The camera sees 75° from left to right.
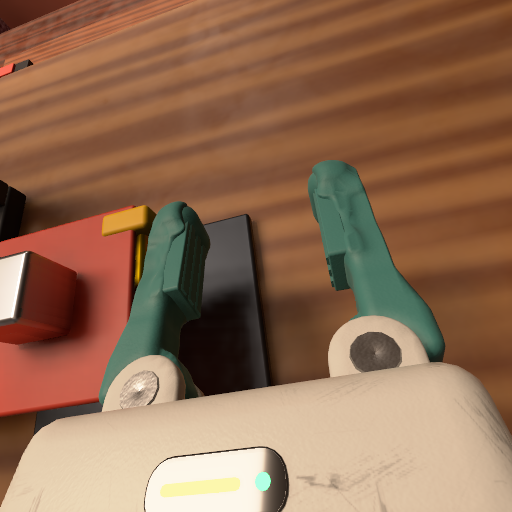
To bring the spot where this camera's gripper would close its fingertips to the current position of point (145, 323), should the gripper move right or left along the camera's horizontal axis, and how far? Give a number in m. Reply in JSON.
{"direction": "left", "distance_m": 0.029}

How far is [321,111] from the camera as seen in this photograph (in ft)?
0.71

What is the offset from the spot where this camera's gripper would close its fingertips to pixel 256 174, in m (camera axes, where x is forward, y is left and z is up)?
(0.088, -0.001, 0.034)

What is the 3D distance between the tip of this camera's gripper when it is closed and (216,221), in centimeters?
7.7

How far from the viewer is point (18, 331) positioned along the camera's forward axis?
105 mm

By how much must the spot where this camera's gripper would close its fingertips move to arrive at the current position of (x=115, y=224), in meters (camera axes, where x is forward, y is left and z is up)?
(0.005, 0.053, -0.005)

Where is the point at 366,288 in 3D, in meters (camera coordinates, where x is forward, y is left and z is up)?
(0.076, -0.025, -0.007)

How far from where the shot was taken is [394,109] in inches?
7.91

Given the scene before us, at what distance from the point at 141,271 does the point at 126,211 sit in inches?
0.97

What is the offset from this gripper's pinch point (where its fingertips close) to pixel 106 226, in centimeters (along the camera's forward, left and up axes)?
(0.6, 5.7, -0.6)

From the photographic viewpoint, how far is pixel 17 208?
24.9 centimetres

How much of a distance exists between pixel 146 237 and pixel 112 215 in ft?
0.05

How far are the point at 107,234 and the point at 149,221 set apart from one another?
0.02 meters

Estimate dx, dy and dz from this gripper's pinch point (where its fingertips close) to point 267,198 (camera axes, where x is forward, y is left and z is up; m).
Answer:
(0.079, -0.007, 0.018)

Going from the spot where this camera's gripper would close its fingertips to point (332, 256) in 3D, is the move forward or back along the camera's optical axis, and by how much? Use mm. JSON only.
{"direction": "back", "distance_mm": 36}

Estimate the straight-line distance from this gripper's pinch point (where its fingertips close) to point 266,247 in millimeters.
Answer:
68

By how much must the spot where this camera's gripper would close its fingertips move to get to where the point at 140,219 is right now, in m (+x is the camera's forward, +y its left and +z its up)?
(0.002, 0.043, -0.003)

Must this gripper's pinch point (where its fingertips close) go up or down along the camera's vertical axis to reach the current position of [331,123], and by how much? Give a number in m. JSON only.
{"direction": "up", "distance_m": 0.066}

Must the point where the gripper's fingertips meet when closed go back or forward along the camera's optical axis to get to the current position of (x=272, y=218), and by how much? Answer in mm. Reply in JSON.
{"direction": "forward", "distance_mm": 73}

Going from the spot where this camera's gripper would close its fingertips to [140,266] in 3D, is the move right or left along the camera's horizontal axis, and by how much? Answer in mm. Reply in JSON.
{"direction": "left", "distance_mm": 42}
